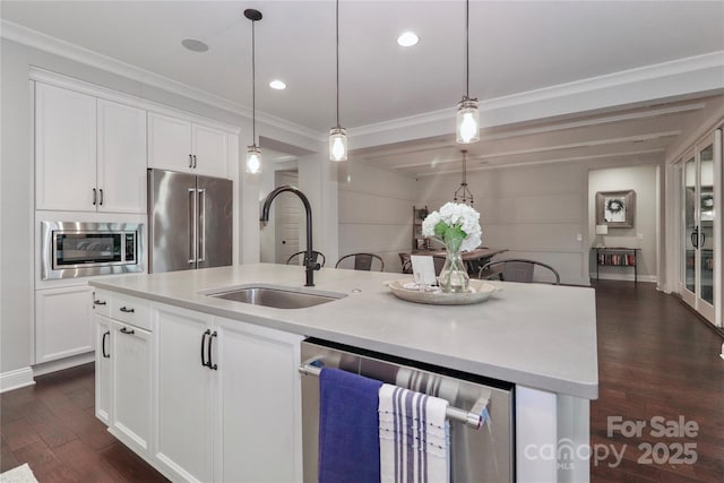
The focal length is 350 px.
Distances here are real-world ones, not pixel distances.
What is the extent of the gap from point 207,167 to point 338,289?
2.93 m

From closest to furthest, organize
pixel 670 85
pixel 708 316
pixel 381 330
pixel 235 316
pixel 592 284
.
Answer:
pixel 381 330, pixel 235 316, pixel 670 85, pixel 708 316, pixel 592 284

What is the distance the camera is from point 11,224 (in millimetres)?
2645

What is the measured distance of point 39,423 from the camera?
215cm

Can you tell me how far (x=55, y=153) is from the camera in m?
2.86

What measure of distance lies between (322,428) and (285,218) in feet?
22.2

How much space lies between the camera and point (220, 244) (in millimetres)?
4016

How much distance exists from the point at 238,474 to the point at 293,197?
660cm

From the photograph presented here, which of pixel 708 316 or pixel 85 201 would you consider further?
pixel 708 316

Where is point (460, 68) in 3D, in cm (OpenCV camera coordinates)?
(94, -164, 334)

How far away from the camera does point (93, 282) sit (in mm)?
1968

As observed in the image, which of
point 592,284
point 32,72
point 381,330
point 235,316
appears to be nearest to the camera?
point 381,330

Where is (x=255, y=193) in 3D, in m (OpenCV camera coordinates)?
(-1.40, -0.62, 4.61)

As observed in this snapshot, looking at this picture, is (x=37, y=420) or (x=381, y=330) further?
(x=37, y=420)

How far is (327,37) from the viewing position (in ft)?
9.30

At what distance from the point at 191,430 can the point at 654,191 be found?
9.58 metres

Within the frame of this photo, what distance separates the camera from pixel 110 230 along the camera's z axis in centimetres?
318

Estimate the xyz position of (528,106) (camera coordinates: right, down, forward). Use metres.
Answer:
(1.87, -1.51, 3.95)

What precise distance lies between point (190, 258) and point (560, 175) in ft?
24.8

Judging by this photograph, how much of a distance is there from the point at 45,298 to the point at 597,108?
533 centimetres

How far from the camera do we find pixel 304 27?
2.70 m

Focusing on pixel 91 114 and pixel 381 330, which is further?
pixel 91 114

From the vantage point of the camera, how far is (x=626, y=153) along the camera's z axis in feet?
22.1
